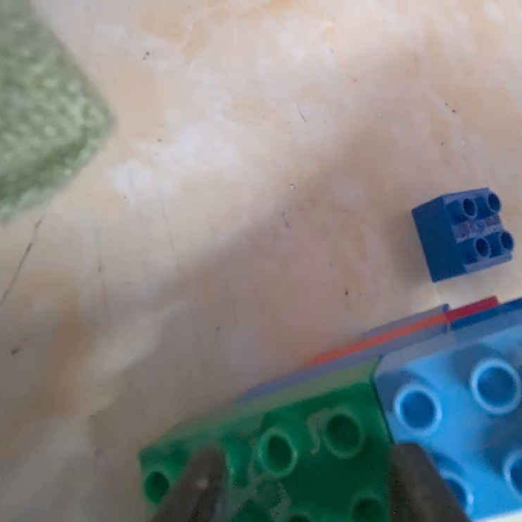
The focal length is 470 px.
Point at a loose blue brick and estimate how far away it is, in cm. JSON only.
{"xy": [464, 230], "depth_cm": 19.4}
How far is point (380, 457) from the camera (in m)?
0.102
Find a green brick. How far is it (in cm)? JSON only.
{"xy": [296, 507], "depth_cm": 10.6}
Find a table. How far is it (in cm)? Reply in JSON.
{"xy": [282, 41], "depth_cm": 19.9}
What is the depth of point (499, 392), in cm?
9.7
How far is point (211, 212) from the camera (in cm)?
16.2
